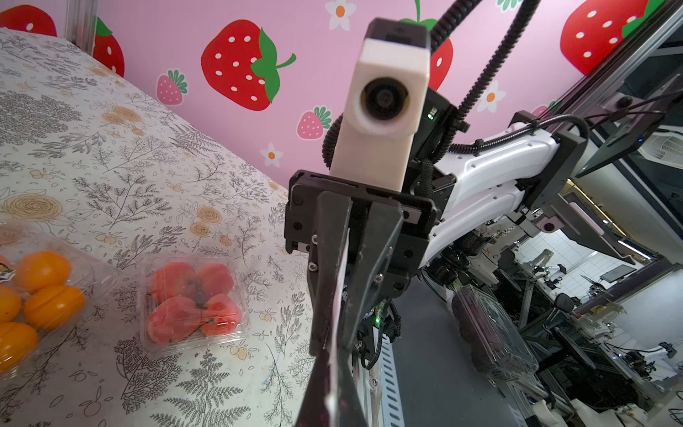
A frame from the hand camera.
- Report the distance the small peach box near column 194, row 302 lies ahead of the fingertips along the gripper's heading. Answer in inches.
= 4.5
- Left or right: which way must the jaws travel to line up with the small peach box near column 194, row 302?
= left
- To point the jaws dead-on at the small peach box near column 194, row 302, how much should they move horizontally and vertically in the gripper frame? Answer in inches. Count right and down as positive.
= (-5.4, 3.4)
